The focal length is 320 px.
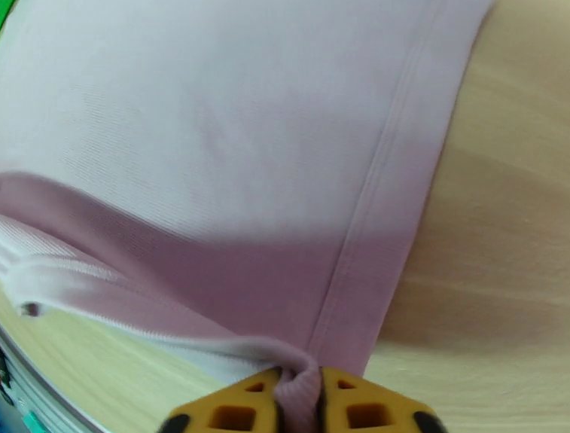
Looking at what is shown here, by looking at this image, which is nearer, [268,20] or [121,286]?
[268,20]

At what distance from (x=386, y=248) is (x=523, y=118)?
8.6 centimetres

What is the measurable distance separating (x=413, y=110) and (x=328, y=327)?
95 mm

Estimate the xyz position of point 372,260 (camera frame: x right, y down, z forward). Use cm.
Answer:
(3.4, 1.7, 12.0)

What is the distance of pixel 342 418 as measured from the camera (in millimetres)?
60

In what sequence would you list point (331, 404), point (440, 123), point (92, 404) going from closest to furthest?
point (331, 404), point (440, 123), point (92, 404)

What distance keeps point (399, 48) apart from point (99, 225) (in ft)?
0.57

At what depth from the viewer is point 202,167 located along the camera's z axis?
0.14 m

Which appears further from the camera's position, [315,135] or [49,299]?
[49,299]

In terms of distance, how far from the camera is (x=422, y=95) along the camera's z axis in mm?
113

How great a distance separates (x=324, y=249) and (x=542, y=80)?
0.433 feet

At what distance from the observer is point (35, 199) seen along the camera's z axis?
17.0cm

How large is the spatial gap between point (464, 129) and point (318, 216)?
0.07 m

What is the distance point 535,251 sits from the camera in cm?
10.3

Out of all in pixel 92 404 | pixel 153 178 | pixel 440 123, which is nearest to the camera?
pixel 440 123

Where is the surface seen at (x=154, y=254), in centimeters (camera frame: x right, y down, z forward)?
(-6.4, 1.8, 14.4)

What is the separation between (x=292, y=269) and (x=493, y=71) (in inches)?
4.93

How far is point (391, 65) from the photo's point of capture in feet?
0.38

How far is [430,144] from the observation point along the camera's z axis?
113 mm

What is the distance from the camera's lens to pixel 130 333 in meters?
0.16

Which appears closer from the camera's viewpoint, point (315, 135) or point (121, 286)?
point (315, 135)

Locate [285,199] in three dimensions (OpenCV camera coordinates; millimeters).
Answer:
(0, -7, 128)

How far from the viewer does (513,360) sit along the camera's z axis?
0.11m
